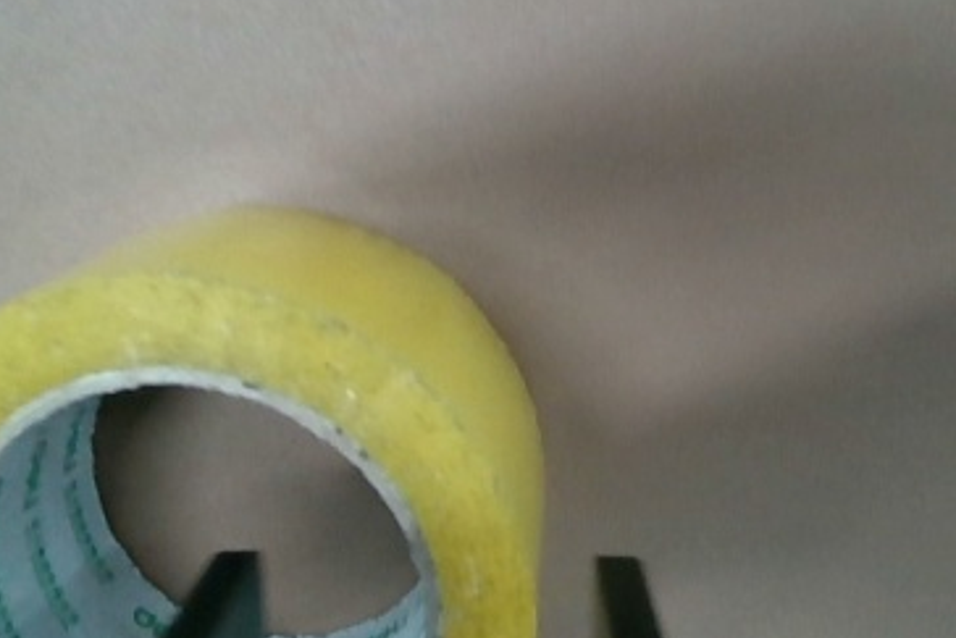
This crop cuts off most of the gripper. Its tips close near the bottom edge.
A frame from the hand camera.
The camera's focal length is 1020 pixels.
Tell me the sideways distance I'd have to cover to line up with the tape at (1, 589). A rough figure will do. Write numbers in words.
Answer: Seven centimetres to the left.
